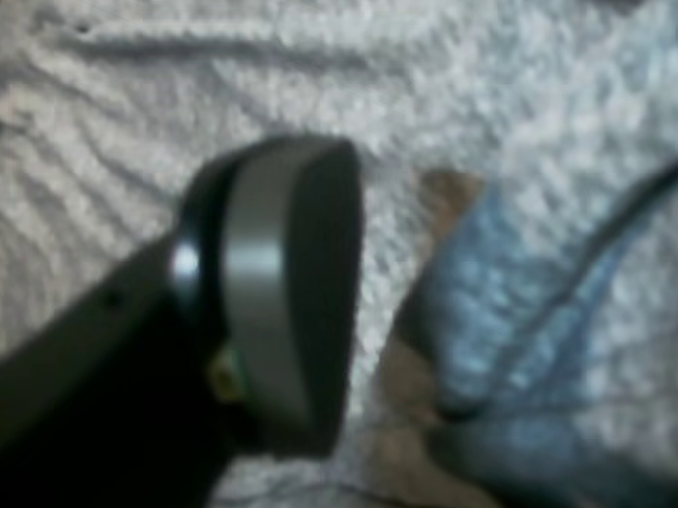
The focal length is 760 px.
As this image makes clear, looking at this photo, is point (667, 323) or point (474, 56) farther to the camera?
point (474, 56)

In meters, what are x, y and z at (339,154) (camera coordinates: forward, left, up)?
(0.102, -0.001, 0.013)

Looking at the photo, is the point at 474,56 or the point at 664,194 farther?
the point at 474,56

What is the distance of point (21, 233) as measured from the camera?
0.400 m

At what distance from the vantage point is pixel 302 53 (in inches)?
7.21

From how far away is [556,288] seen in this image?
0.101 meters

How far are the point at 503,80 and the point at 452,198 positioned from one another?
25 millimetres

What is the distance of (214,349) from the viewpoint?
8.9cm

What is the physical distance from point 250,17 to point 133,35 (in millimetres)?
63

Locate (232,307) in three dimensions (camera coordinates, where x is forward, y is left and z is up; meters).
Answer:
(0.087, 0.011, -0.006)

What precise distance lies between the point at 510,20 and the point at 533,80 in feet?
0.043

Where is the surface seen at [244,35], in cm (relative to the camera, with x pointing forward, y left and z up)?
(20.3, 2.3, 5.6)

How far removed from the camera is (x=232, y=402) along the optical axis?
0.092m

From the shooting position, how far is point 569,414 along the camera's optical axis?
10.0 cm

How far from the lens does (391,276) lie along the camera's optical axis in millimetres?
153

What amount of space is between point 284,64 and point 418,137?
0.054m

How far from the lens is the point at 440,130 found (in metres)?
0.146

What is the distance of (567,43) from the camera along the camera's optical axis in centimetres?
12.4

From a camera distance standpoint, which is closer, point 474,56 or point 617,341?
point 617,341

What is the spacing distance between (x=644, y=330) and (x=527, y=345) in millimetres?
20

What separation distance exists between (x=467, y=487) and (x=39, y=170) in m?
0.306
